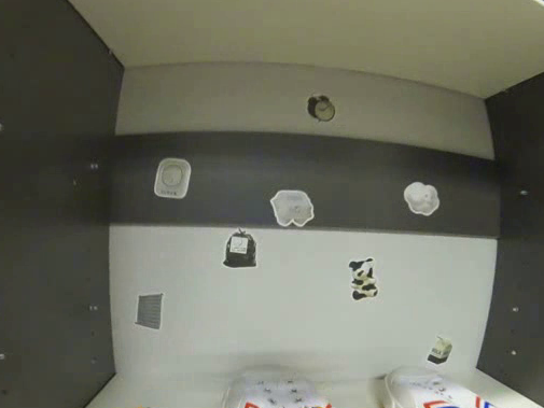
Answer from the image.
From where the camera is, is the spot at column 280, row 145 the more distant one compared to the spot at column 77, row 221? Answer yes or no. Yes.
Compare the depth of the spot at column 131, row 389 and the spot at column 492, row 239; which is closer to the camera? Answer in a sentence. The spot at column 131, row 389 sits closer.
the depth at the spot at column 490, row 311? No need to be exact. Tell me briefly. Depth: 14 in.
